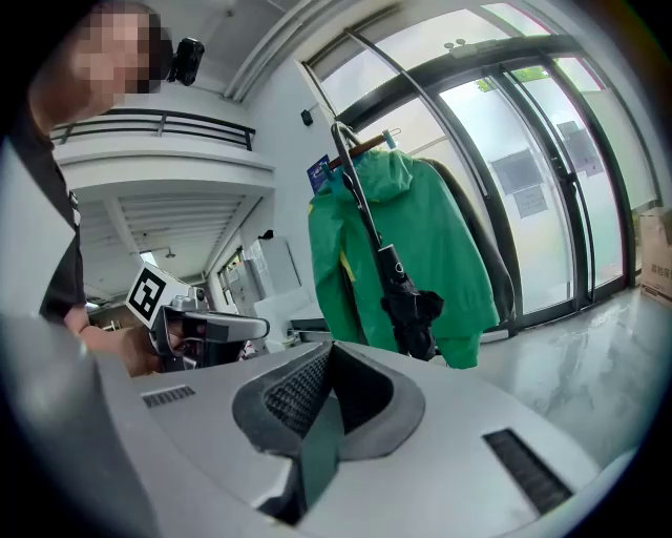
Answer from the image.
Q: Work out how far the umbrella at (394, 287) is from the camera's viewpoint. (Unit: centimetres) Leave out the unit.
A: 33
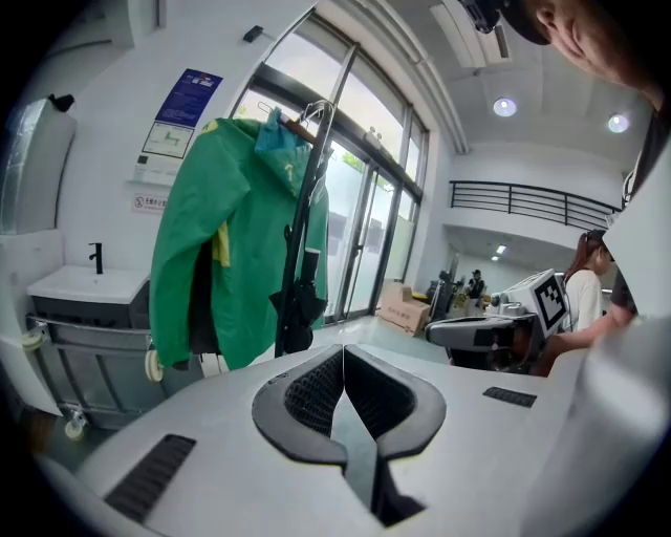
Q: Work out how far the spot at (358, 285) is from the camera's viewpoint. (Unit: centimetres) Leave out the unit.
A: 246
